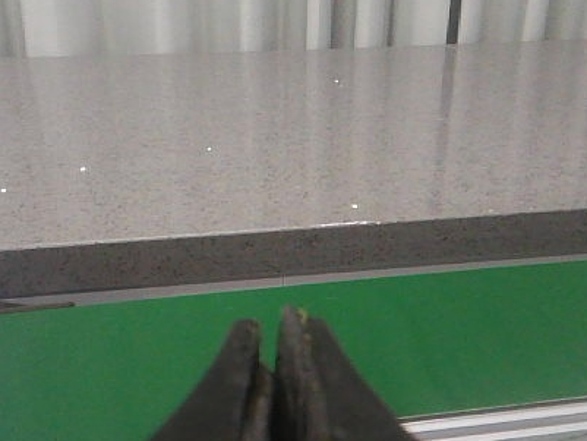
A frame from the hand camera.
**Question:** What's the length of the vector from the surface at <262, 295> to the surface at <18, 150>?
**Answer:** 35.6 centimetres

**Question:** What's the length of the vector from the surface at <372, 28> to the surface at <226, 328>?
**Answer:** 83.1 centimetres

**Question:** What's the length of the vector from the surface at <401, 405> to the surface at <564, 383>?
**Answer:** 10.1 centimetres

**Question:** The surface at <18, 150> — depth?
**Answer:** 72.7 centimetres

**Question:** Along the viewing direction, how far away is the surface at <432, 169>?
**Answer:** 67.8 centimetres

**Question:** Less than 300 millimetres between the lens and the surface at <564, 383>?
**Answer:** no

